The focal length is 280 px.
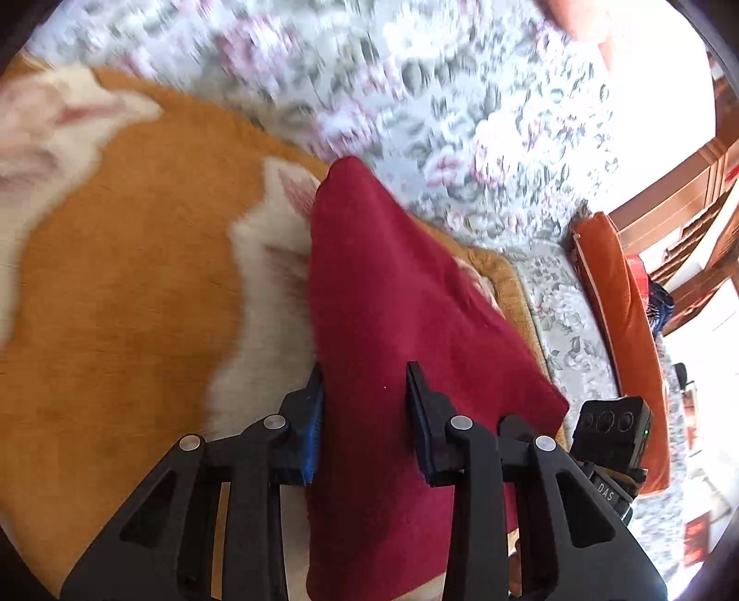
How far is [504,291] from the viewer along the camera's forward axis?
0.441 m

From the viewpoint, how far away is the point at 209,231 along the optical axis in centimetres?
16.5

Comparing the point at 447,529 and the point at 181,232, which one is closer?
the point at 447,529

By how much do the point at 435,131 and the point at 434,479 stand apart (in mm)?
391

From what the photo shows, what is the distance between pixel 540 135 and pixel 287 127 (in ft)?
1.397

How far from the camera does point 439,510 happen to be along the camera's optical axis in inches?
3.97

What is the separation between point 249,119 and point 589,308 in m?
0.668

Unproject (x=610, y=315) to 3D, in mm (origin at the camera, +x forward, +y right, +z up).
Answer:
(408, 484, -26)

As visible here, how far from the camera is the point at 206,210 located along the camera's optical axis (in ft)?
0.563

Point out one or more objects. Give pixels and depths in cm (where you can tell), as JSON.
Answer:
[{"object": "floral bedspread", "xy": [461, 115], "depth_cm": 32.5}, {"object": "dark red garment", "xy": [392, 322]}, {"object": "orange cushion", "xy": [618, 322]}]

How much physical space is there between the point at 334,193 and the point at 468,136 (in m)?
0.287

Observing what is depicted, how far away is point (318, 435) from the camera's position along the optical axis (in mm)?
94

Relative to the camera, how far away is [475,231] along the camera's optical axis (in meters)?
0.463

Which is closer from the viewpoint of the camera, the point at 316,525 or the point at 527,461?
the point at 527,461

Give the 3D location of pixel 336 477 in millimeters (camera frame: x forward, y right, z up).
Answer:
(98, -12, -69)

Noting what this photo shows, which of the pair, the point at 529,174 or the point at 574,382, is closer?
the point at 574,382

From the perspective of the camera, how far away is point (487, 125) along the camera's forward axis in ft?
1.130

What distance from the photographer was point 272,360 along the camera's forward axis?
5.77 inches
